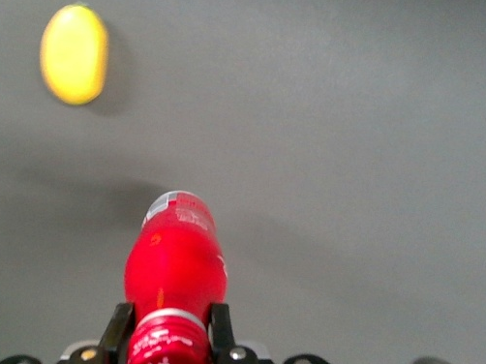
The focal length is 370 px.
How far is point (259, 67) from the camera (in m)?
0.367
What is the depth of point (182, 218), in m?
0.192
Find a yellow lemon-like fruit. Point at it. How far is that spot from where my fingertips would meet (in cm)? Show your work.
Where the fingertips would meet: at (167, 324), depth: about 15.5 cm
Yellow lemon-like fruit: at (74, 45), depth: about 31.9 cm
Forward = object depth - fingertip depth = 31.9 - 15.5 = 16.4 cm
Right of the fingertips: about -9.1 cm
Down from the fingertips: about -18.3 cm
Distance = sqrt(forward^2 + right^2 + down^2) = sqrt(16.4^2 + (-9.1)^2 + (-18.3)^2) = 26.2 cm
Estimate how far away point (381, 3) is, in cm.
35.4
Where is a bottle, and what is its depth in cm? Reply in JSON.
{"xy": [174, 270], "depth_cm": 15.0}
